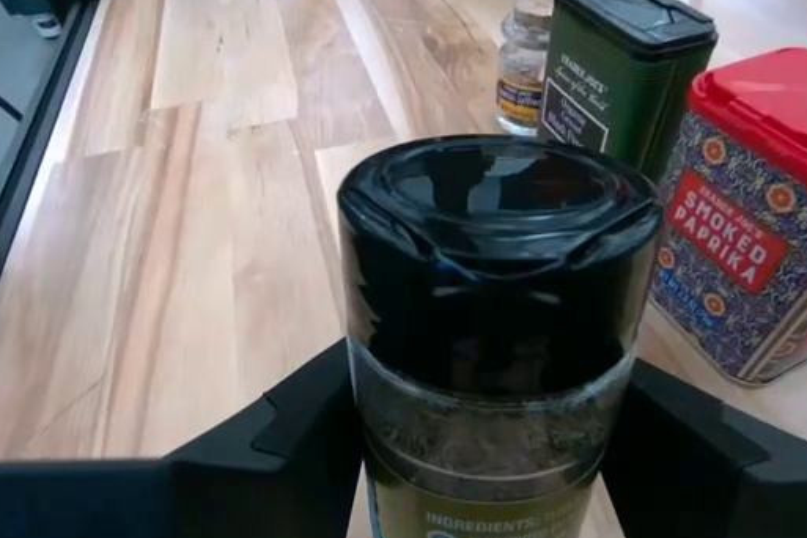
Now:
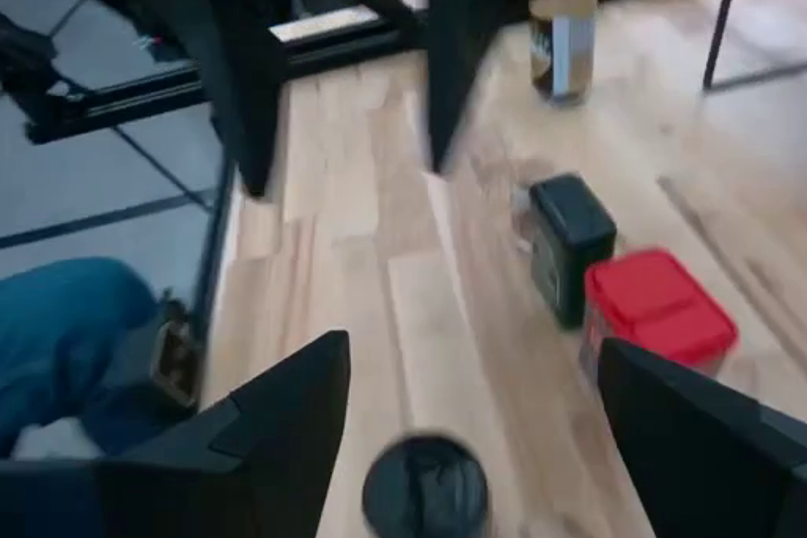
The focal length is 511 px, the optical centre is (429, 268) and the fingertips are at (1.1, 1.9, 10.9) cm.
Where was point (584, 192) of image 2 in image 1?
out of view
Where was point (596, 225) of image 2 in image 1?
[682, 24]
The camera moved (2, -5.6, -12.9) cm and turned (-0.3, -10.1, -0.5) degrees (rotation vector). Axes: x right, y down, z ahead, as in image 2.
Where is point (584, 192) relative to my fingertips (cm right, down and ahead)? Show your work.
Same point in image 1: out of view, so can't triangulate
Estimated depth ≈ 29.3 cm
Right of the camera = (x − centre x) × depth ÷ focal length = (584 − 429) × 29.3 ÷ 511 = 8.9 cm
Down from the camera = (y − centre y) × depth ÷ focal length = (192 − 268) × 29.3 ÷ 511 = -4.4 cm
Offset = (right, down, depth) − fingertips = (8.9, -4.4, 29.3) − (1.1, 1.9, 10.9) = (7.8, -6.3, 18.4) cm
Is that point where the fingertips would close? no
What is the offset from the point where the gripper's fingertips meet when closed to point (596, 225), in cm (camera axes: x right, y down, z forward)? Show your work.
Same point in image 1: (682, 24)
Lens distortion: small
With the camera's turn undone = (682, 24) rotated by (0.3, 10.1, 0.5) degrees = (810, -5)
Disparity in y = -5 − 225 = -230 px
Pixels from centre = -5 − 268 = -273 px
Depth = (focal length × move down − pixels from centre × move ahead) ÷ disparity = (511 × (-5.6) − (-273) × (-12.9)) ÷ (-230) = (-2861.6 − 3521.7) ÷ (-230) = -6383.3 ÷ (-230) = 27.8 cm
Right of the camera = (x − centre x) × depth ÷ focal length = (596 − 429) × 27.8 ÷ 511 = 9.1 cm
Down from the camera = (y − centre y) × depth ÷ focal length = (225 − 268) × 27.8 ÷ 511 = -2.3 cm
Offset = (right, down, depth) − fingertips = (9.1, -2.3, 27.8) − (1.1, 1.9, 10.9) = (8.0, -4.2, 16.9) cm
Is that point where the fingertips would close? no
